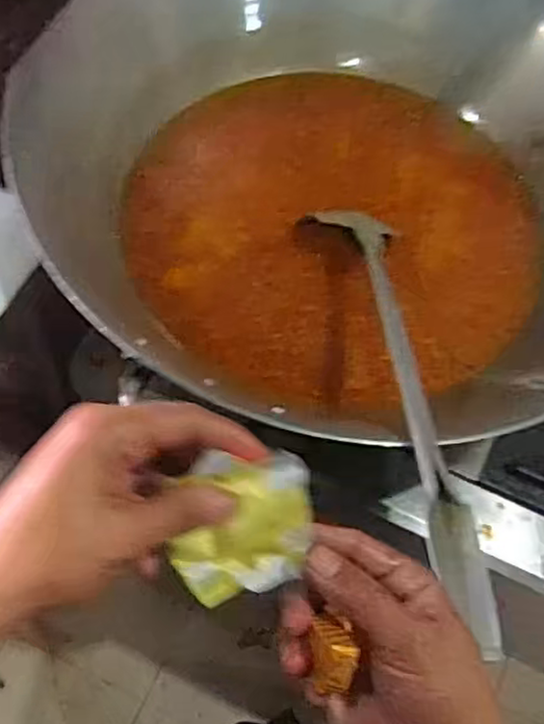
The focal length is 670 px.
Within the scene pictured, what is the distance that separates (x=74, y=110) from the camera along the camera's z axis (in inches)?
25.35

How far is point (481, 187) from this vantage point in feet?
2.476

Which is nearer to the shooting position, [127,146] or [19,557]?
[19,557]

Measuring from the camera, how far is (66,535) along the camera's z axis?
0.241m

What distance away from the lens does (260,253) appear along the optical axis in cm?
69.6

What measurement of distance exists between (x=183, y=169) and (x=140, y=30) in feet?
0.404

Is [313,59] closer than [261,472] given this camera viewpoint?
No

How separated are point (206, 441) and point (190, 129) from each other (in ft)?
1.720

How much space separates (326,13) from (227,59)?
0.090m

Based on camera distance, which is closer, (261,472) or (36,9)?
(261,472)

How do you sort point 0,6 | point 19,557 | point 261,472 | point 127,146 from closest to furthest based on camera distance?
point 19,557 < point 261,472 < point 0,6 < point 127,146

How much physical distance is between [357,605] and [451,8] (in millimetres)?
690

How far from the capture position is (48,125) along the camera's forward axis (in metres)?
0.636

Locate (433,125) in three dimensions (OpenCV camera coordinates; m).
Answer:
(0.158, -0.233, 0.797)

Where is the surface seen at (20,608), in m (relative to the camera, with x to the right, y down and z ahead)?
(-0.096, 0.094, 0.235)

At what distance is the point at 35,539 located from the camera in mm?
236

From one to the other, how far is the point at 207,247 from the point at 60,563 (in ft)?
1.618

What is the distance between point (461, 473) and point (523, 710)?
3.266 feet

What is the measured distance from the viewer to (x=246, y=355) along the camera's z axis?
64.3 cm

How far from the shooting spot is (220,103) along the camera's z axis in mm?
753

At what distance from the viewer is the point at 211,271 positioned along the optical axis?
0.685 metres

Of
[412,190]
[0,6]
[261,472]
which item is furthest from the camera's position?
[412,190]

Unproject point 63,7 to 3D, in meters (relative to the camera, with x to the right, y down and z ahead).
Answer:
(-0.181, -0.290, 0.615)
